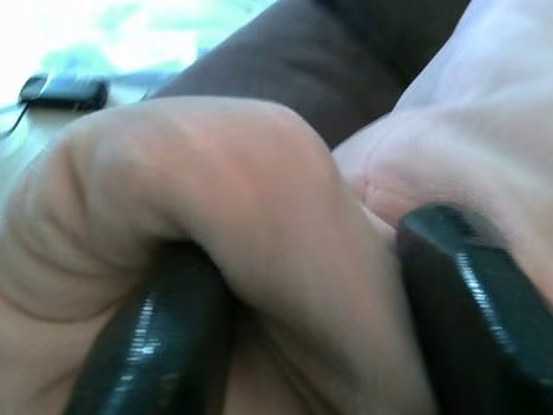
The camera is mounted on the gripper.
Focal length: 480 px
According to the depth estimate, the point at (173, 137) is 7.3 cm from the camera.
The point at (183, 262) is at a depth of 7.2 cm.
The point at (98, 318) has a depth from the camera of 8.7 cm.
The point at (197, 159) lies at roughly 7.1 cm from the camera.
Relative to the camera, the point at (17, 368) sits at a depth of 8.7 cm.
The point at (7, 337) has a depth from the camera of 8.7 cm.
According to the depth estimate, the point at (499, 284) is 6.3 cm from the camera.
